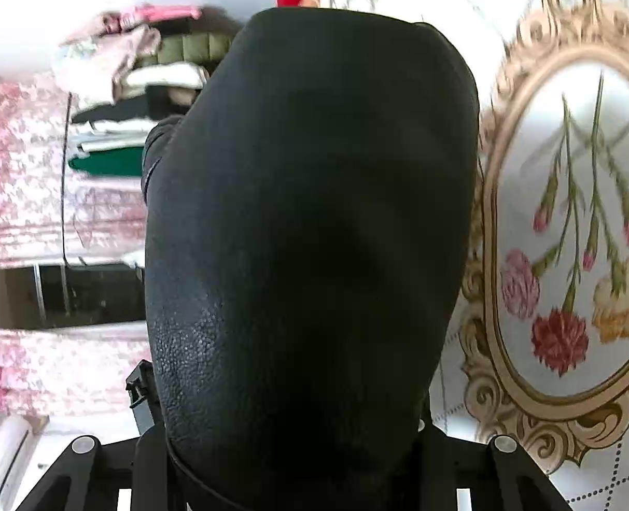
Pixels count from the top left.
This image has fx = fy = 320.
<question>Next, the distance between pixel (89, 51) and pixel (395, 86). Answer in centimeters. Return JSON.</question>
<answer>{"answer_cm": 153.0}</answer>
<question>Next, the distance between pixel (327, 425) and pixel (255, 204). Answer in centimeters. Return JSON.</question>
<answer>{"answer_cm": 4.8}</answer>
<question>Next, the distance between pixel (358, 290) and pixel (224, 319). Answer in centimeters. Return JSON.</question>
<answer>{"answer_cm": 2.7}</answer>
<question>Is it the case that pixel (89, 51) lies farther from the camera than pixel (255, 204)? Return JSON.</question>
<answer>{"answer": true}</answer>
<question>Can you tell if pixel (327, 425) is more than 4 centimeters away from the camera? Return JSON.</question>
<answer>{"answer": true}</answer>
